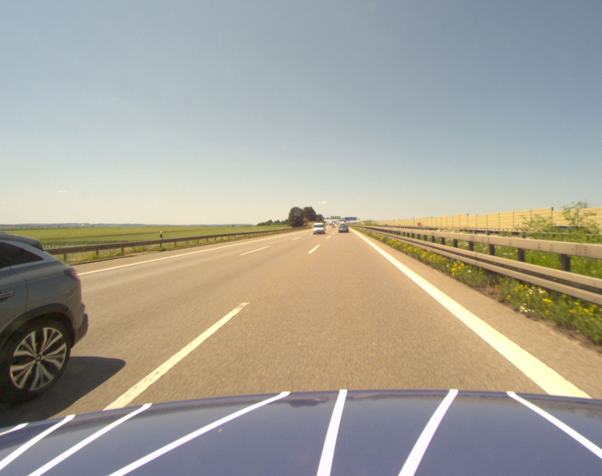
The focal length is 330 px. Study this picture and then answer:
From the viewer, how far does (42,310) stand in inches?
139

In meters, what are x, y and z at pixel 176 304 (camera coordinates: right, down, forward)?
(-2.69, 1.47, 7.81)

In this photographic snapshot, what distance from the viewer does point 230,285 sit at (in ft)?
32.0

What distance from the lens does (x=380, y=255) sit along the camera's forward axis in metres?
15.6

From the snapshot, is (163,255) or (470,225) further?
(470,225)

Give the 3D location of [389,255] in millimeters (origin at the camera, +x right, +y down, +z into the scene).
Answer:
(4377, 838, 15438)

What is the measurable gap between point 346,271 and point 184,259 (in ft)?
33.5

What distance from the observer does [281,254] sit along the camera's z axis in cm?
1851

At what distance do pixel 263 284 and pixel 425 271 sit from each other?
5134 mm

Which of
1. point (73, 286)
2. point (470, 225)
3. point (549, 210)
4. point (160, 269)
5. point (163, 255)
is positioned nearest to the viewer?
point (73, 286)

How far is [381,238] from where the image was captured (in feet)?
83.0

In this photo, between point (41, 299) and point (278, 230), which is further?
point (278, 230)

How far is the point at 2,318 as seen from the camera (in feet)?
10.5

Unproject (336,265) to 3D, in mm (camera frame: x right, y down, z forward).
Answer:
(1526, 1087, 12944)

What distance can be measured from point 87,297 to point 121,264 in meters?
14.4

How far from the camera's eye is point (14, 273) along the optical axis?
11.6ft

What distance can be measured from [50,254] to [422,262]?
997 cm

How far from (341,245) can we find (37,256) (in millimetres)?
19906

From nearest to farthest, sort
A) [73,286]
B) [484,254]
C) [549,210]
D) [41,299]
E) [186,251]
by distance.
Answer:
[41,299]
[73,286]
[484,254]
[186,251]
[549,210]

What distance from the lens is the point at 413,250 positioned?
13683 mm

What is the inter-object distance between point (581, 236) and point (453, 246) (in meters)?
3.87

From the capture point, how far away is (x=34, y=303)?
3494 mm

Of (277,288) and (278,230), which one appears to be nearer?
(277,288)
